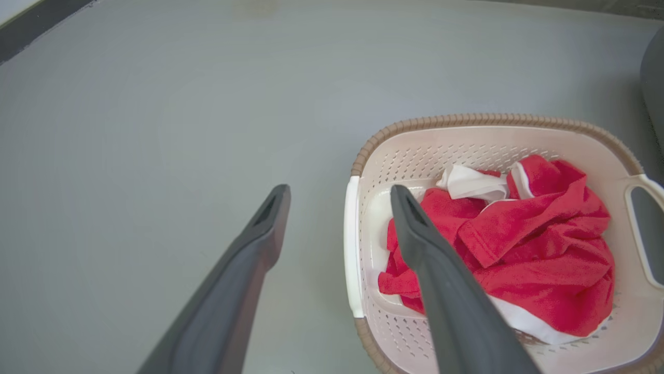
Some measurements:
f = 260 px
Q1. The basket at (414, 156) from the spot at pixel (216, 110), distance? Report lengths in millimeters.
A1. 307 mm

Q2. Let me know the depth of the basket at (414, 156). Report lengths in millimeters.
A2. 290 mm

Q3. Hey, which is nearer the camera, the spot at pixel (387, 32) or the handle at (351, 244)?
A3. the handle at (351, 244)

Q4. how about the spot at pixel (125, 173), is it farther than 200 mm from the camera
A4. yes

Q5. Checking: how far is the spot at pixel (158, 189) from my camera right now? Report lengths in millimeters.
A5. 362 mm

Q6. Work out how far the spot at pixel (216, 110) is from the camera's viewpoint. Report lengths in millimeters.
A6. 396 mm

